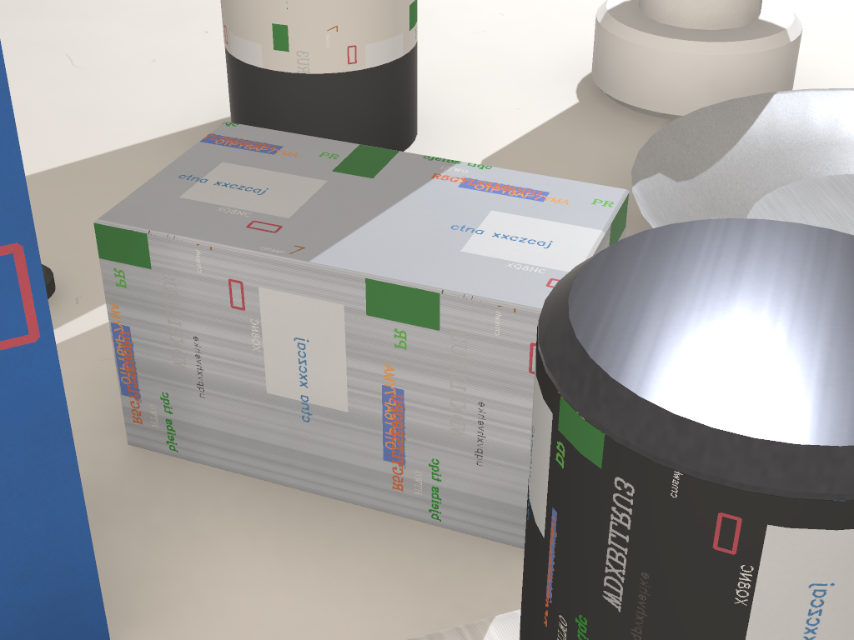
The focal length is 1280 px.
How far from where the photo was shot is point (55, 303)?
0.41 metres

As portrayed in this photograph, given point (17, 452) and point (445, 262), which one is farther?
point (445, 262)

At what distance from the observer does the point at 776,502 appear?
0.15 m

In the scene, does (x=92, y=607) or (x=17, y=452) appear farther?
(x=92, y=607)

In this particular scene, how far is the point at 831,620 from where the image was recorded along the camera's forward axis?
161mm

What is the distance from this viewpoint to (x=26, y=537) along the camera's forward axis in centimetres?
26.1

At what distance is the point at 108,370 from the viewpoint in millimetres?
379

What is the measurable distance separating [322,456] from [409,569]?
3.7 cm

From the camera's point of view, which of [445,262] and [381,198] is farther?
[381,198]

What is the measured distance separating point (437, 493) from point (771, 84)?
0.965 feet

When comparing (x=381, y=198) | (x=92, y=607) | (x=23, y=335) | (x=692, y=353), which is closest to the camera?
(x=692, y=353)

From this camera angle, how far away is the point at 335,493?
328mm

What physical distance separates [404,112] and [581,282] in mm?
329

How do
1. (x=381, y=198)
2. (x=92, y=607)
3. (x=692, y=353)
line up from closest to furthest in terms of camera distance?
(x=692, y=353) < (x=92, y=607) < (x=381, y=198)

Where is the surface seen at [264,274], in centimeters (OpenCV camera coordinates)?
(-3.8, -1.1, 29.9)

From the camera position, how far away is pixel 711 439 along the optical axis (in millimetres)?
154

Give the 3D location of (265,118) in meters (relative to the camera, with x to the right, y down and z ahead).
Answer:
(-0.062, -0.077, 0.488)

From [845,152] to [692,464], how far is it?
369 mm

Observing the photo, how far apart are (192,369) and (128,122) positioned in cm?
24.0

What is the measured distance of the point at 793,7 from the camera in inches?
25.97

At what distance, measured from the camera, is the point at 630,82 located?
21.09 inches

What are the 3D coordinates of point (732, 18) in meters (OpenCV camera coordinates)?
(0.126, -0.125, 0.528)

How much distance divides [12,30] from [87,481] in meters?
0.36
